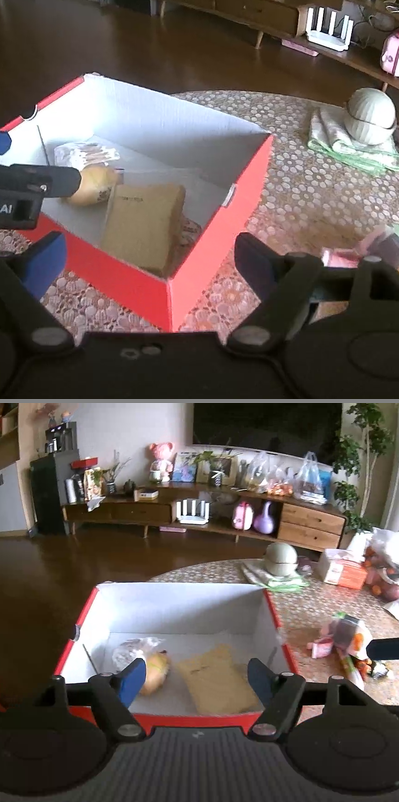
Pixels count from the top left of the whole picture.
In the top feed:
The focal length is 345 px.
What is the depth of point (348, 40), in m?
1.480
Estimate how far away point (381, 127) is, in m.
0.425
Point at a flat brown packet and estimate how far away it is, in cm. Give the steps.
Location: (145, 225)
Opposite edges: (106, 217), (182, 233)
Span in pixels = √((182 − 106)² + (233 − 217)²) = 78 px
Physical span ≈ 7.8 cm
Depth = focal length × physical span ÷ span in pixels = 345 × 7.8 ÷ 78 = 34.5 cm
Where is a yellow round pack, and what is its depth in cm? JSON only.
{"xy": [94, 190], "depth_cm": 38.5}
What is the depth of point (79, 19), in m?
2.547
